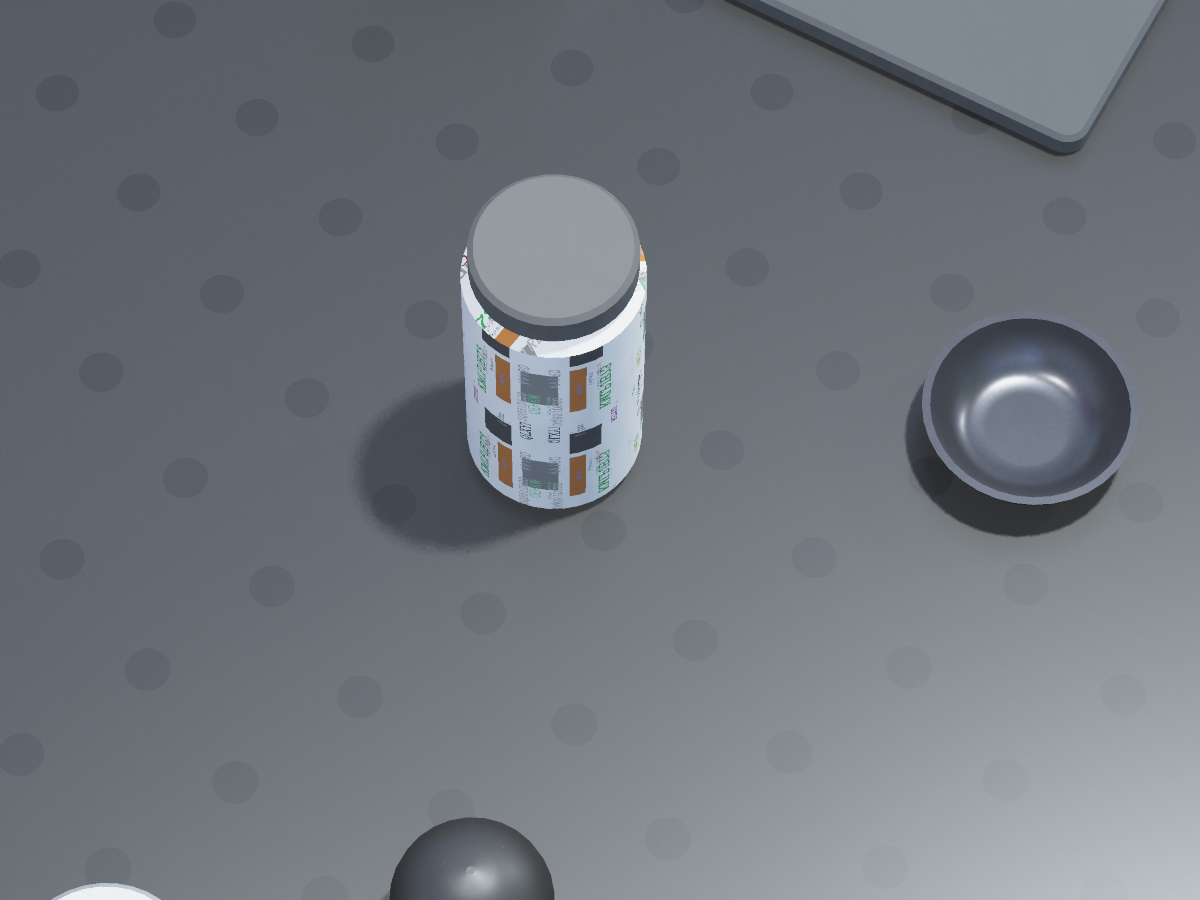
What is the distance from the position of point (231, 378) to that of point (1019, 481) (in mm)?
293

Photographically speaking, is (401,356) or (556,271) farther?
(401,356)

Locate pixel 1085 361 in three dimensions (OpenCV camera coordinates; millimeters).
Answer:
(179, -33, 1670)

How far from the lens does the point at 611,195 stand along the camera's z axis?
1550 mm

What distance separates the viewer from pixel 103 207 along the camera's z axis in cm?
171.1

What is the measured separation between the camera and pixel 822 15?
1.737 meters

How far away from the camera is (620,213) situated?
154.6 cm

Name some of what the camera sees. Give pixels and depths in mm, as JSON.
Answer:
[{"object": "bowl", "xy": [1030, 408], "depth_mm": 1671}]

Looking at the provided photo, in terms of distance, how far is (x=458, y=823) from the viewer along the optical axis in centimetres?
155.1

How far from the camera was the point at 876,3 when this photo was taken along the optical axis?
174.0cm

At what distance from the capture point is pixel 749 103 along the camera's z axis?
1.733 meters

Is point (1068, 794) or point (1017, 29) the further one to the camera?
point (1017, 29)

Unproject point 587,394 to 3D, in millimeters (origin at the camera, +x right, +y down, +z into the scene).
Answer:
(-4, -19, 1573)

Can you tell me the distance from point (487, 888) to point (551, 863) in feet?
0.220

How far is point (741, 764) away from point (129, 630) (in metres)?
0.226

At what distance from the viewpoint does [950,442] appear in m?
1.657

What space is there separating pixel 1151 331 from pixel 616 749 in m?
0.262

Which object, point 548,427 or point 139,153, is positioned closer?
point 548,427
